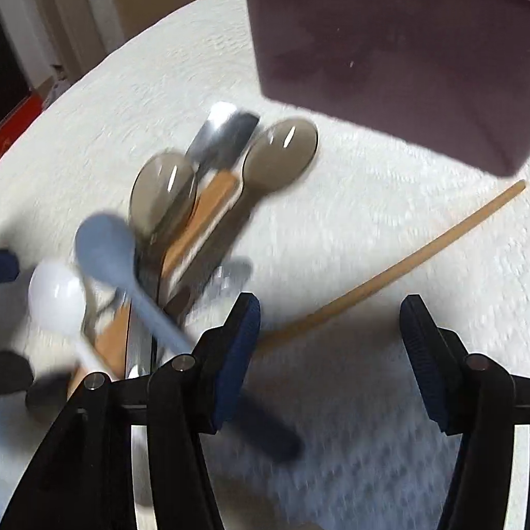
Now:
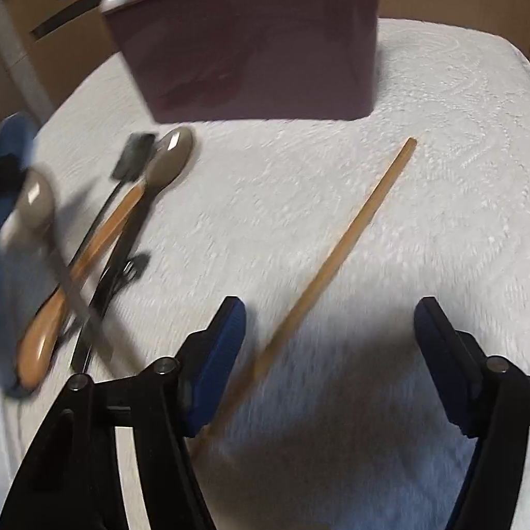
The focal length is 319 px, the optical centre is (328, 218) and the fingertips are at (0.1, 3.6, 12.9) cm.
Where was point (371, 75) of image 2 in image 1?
out of view
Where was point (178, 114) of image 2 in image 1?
[294, 94]
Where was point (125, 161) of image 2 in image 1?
[215, 139]
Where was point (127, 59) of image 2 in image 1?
[250, 9]
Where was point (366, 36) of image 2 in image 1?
out of view
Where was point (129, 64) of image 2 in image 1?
[249, 15]
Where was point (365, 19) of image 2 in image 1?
out of view
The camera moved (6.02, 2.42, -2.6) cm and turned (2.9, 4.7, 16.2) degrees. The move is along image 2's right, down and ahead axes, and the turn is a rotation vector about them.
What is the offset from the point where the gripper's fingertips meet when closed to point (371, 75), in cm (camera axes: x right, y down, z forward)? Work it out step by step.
Match in image 1: out of view, so can't triangulate
Depth by eye ~ 17.8 cm
Right of the camera ~ 2.6 cm
Down from the camera ~ -8.6 cm
Offset = (right, down, depth) - fingertips = (2.6, -8.6, 17.8) - (0.1, 3.6, 12.9) = (2.5, -12.2, 4.9) cm
Would closing now pinch that exact spot? no
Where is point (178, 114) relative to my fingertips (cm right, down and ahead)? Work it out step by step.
Match in image 1: (294, 94)
Lens distortion: too large to triangulate
Depth by eye ~ 21.1 cm
Right of the camera ~ -11.2 cm
Down from the camera ~ -7.8 cm
Offset = (right, down, depth) - fingertips = (-11.2, -7.8, 21.1) - (0.1, 3.6, 12.9) = (-11.3, -11.4, 8.2) cm
Would closing now pinch that exact spot? no
